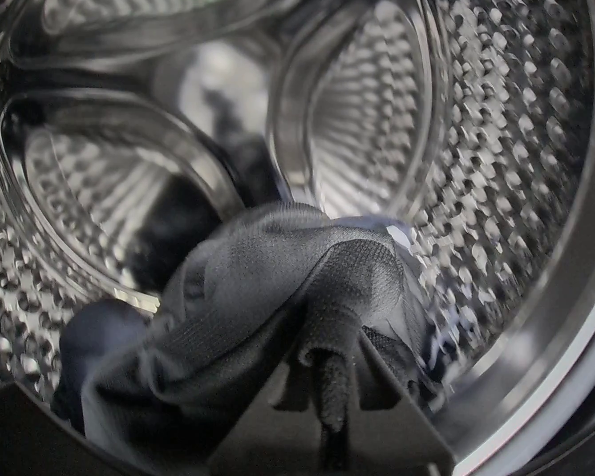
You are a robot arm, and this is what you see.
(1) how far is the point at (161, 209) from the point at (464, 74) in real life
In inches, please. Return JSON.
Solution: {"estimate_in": 13.5}
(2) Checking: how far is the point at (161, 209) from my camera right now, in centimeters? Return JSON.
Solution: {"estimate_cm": 20.3}
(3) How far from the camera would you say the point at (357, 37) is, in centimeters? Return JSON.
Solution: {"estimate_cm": 16.5}
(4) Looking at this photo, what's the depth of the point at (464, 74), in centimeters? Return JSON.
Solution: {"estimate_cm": 16.9}
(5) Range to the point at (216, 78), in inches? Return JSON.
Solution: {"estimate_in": 5.8}
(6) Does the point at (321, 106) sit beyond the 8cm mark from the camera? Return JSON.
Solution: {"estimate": true}
